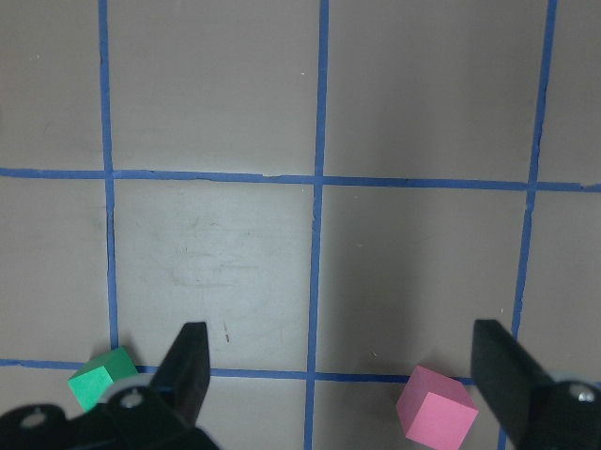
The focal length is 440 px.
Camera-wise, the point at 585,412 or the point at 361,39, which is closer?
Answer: point at 585,412
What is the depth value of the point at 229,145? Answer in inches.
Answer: 19.2
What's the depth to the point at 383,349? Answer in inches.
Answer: 20.6
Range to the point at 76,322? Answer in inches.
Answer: 20.7
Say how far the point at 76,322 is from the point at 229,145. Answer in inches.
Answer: 11.1
